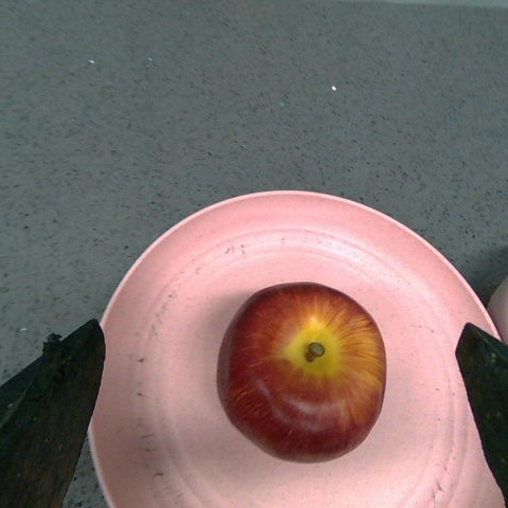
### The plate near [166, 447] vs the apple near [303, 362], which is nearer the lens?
It looks like the apple is nearer.

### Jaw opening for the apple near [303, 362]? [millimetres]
I'd put it at 71 millimetres.

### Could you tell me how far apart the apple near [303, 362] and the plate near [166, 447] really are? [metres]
0.093 metres

